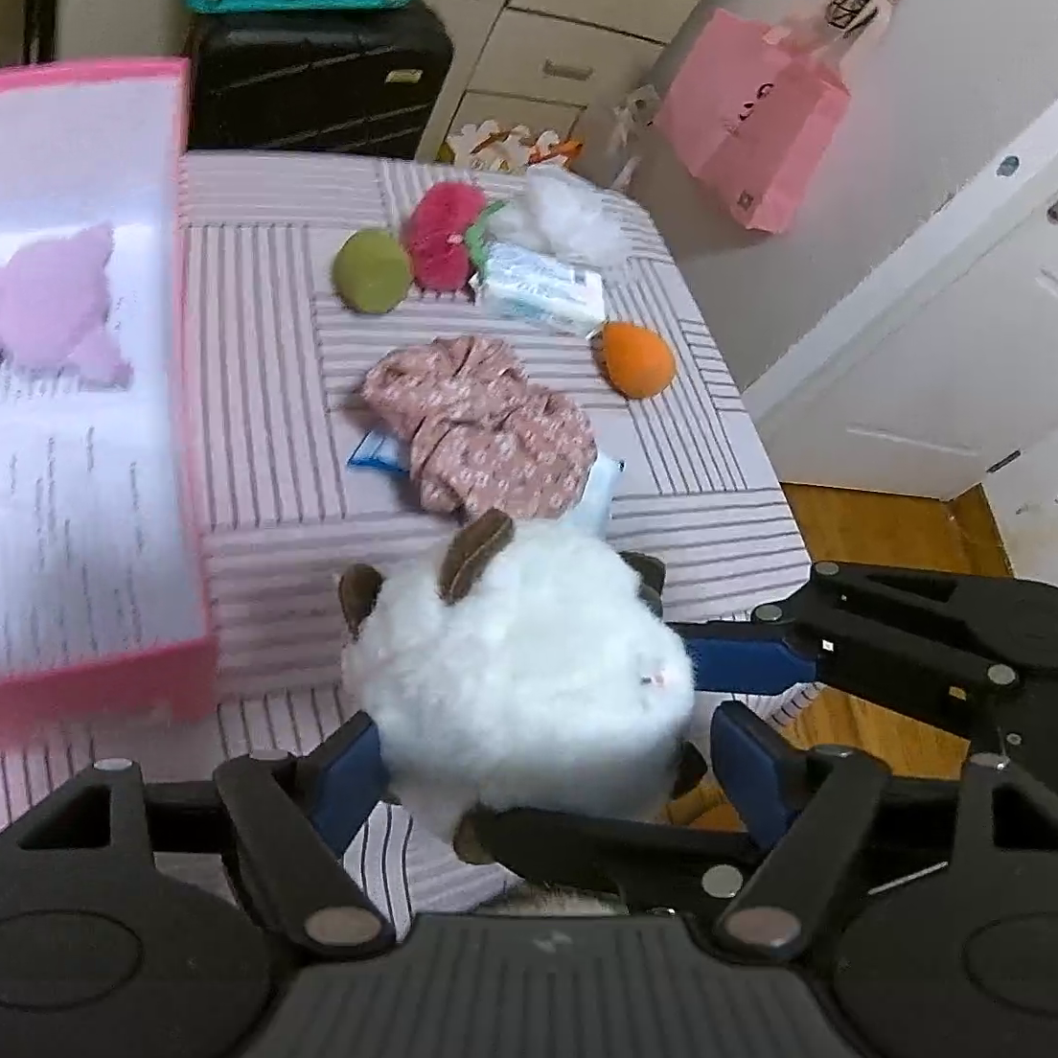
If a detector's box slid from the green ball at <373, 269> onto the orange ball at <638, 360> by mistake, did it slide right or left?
Right
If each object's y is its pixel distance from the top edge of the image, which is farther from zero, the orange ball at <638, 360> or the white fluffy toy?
The white fluffy toy
